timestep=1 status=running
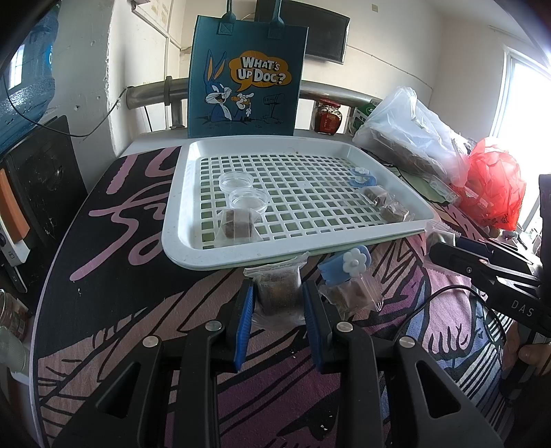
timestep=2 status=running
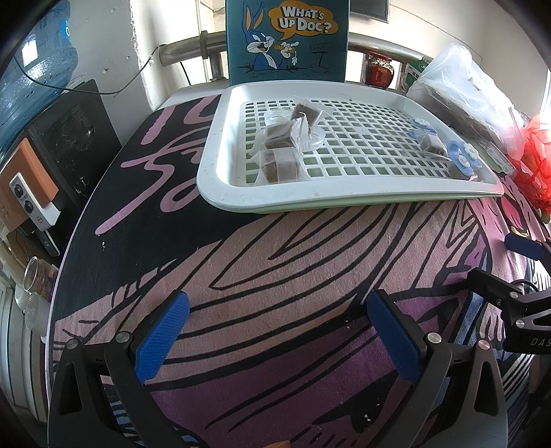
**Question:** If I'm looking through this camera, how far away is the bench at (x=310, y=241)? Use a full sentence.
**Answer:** In this image, the depth of the bench at (x=310, y=241) is roughly 13.6cm.

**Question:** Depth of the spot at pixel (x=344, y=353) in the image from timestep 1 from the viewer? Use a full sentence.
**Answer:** The spot at pixel (x=344, y=353) in the image from timestep 1 has a depth from the camera of 6.6cm.

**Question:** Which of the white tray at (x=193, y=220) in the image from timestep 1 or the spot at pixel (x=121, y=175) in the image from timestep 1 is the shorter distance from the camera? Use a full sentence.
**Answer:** When the white tray at (x=193, y=220) in the image from timestep 1 and the spot at pixel (x=121, y=175) in the image from timestep 1 are compared by distance to the camera, the closer is the white tray at (x=193, y=220) in the image from timestep 1.

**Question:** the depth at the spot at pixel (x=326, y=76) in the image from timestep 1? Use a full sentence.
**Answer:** The camera sees the spot at pixel (x=326, y=76) in the image from timestep 1 at a depth of 133.8cm.

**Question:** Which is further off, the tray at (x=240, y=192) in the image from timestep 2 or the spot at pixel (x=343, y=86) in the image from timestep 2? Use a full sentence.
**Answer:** Between the tray at (x=240, y=192) in the image from timestep 2 and the spot at pixel (x=343, y=86) in the image from timestep 2, the greater distance from the camera belongs to the spot at pixel (x=343, y=86) in the image from timestep 2.

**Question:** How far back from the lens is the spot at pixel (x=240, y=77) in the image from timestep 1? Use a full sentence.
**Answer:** The depth at the spot at pixel (x=240, y=77) in the image from timestep 1 is 37.2cm.

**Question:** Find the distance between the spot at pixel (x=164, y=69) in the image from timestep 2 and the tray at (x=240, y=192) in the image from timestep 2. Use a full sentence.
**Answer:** The spot at pixel (x=164, y=69) in the image from timestep 2 and the tray at (x=240, y=192) in the image from timestep 2 are 52.5cm apart.

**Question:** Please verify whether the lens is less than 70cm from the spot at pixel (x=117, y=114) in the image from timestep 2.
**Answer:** Yes

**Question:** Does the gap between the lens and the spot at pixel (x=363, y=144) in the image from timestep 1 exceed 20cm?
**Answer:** Yes

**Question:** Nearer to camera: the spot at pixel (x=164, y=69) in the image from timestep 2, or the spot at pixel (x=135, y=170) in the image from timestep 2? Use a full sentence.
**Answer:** In the comparison between the spot at pixel (x=164, y=69) in the image from timestep 2 and the spot at pixel (x=135, y=170) in the image from timestep 2, the closer to the camera is the spot at pixel (x=135, y=170) in the image from timestep 2.

